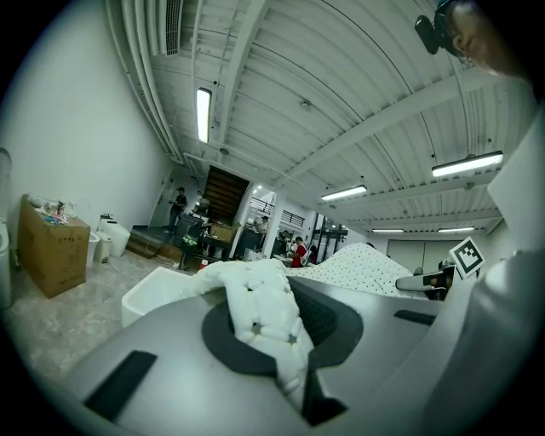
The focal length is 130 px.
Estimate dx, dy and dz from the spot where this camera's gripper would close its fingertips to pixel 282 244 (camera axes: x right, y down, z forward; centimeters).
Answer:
(21.7, 92.0, 415.2)

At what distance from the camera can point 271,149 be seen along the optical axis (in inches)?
95.19

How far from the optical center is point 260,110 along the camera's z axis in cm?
157.3

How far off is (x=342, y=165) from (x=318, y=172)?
58.2 centimetres

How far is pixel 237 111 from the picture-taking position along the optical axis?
164.3 centimetres

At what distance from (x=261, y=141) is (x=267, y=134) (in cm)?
24.7

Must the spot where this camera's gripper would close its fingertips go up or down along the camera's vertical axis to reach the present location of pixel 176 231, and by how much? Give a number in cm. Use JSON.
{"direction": "down", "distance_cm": 31.2}

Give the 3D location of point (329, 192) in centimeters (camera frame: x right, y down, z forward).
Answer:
(149.5, -64.7, 341.9)

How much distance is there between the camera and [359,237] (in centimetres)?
523.6

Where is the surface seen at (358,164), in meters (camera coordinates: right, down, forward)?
(1.526, -0.940, 2.032)

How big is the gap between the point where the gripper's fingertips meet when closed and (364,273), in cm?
26.2

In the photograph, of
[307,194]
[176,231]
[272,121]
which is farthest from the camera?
[307,194]

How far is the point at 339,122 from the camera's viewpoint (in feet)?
4.647

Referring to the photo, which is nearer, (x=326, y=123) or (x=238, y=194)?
(x=326, y=123)

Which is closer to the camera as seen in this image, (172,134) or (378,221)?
(172,134)

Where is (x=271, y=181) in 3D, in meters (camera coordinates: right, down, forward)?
(-0.127, -0.997, 3.672)

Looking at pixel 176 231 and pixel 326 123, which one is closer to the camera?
pixel 326 123

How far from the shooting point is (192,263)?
2603 millimetres

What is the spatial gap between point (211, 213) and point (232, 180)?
56.89 inches

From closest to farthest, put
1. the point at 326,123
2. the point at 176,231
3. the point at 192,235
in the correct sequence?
the point at 326,123 → the point at 192,235 → the point at 176,231

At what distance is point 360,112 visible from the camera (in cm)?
116.0

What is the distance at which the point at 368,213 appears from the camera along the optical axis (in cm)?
379.7

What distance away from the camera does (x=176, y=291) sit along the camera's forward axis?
77.9cm

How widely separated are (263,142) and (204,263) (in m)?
2.256

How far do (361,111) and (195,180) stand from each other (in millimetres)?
4687

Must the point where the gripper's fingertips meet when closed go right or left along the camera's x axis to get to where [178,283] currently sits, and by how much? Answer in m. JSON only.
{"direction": "left", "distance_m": 0.859}

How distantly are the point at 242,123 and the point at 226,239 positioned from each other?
8.280ft
